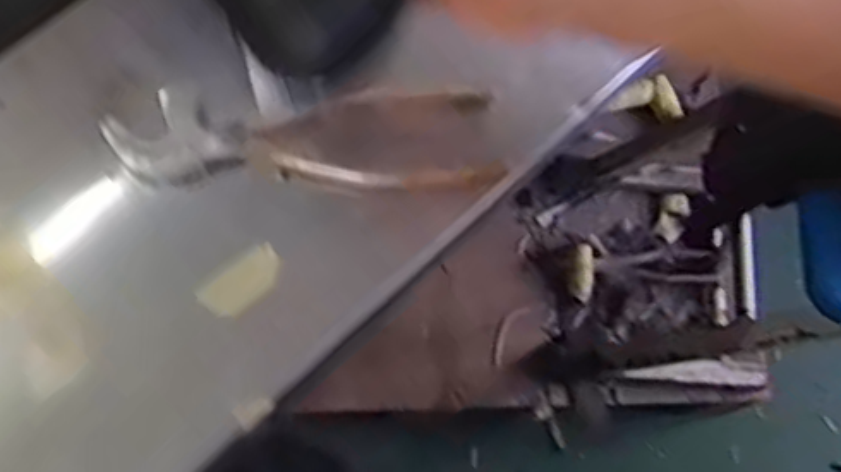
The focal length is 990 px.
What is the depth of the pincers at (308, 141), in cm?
48.6
